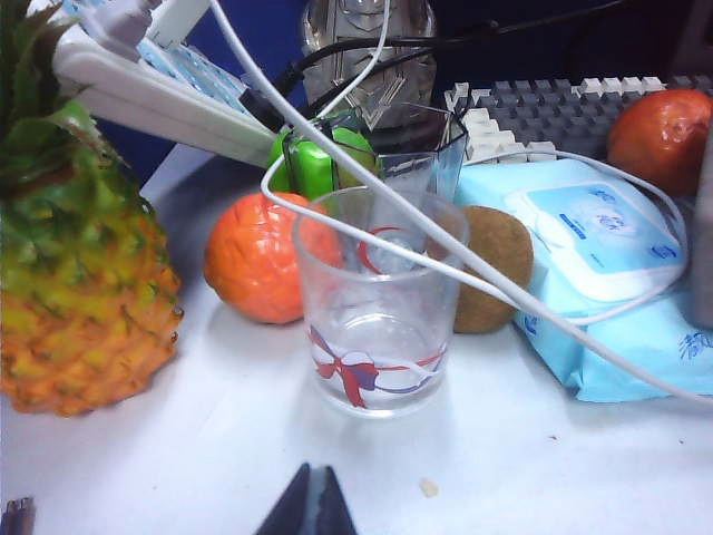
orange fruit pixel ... [254, 256]
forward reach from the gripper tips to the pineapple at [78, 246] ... 4.7 in
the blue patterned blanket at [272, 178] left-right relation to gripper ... No blue patterned blanket visible
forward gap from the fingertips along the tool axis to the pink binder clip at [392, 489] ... Can't see any pink binder clip
